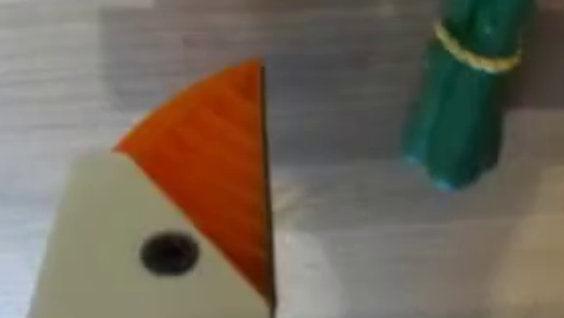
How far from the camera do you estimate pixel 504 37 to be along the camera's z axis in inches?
6.08

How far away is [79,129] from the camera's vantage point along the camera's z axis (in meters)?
0.18

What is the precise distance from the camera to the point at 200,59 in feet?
0.55

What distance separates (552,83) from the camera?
17.6cm

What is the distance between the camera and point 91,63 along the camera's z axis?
0.547 feet

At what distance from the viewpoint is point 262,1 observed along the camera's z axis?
6.27 inches

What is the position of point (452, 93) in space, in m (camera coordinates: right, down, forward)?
(0.038, -0.015, 0.164)

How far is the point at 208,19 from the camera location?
161 millimetres

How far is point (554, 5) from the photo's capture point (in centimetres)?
16.3

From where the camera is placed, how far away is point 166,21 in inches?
6.33
